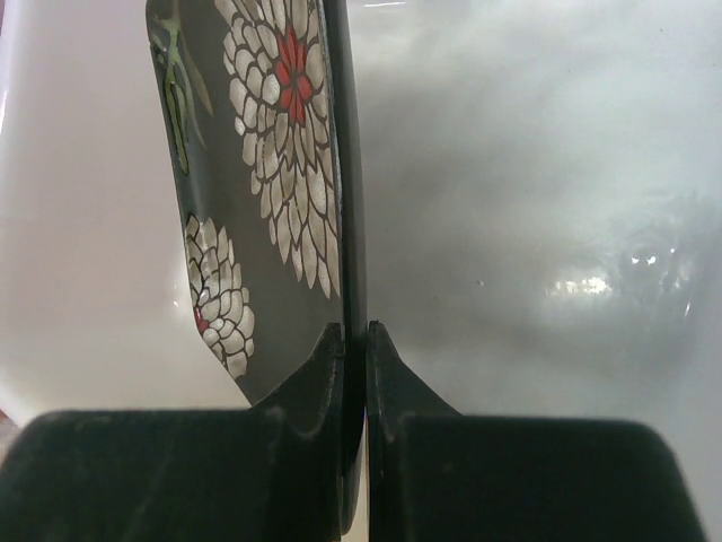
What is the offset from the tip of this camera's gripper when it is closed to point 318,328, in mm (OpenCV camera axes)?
(-14, -1, 9)

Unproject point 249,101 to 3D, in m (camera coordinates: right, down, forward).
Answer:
(-0.044, -0.069, 0.175)

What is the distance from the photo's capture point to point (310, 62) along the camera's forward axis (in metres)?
0.12

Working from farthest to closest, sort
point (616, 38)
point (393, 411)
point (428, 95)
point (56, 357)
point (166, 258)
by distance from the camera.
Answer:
point (166, 258) → point (56, 357) → point (428, 95) → point (616, 38) → point (393, 411)

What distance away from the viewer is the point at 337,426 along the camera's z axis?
0.07 meters

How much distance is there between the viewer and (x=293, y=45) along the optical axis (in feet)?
0.44

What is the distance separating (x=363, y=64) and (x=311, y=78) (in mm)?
157

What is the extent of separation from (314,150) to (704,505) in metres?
0.21

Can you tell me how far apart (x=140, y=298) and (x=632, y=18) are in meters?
0.34

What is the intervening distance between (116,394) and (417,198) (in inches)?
8.21

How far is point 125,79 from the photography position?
290 mm

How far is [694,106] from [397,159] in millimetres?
137

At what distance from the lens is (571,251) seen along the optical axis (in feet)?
0.67

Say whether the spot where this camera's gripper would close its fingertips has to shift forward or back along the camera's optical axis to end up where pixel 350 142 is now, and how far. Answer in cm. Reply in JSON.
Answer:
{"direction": "back", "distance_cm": 4.9}

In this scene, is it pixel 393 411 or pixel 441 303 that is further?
pixel 441 303

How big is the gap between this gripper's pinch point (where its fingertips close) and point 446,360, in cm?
10.0

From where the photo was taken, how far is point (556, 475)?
0.03 metres

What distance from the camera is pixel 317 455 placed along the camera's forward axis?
0.05 meters

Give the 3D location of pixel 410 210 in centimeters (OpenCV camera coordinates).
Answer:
(2.7, -3.6, 24.8)

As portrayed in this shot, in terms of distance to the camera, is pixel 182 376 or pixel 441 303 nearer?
pixel 441 303

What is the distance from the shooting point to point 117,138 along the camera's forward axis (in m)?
0.30

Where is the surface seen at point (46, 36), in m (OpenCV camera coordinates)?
(-0.181, -0.138, 0.252)

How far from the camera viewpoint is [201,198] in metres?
0.23

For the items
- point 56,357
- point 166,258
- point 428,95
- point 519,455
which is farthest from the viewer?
point 166,258

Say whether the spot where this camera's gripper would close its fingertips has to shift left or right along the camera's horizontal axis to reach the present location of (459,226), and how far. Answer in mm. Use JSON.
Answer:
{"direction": "right", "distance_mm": 53}

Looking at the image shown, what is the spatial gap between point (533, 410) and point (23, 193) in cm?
31.0
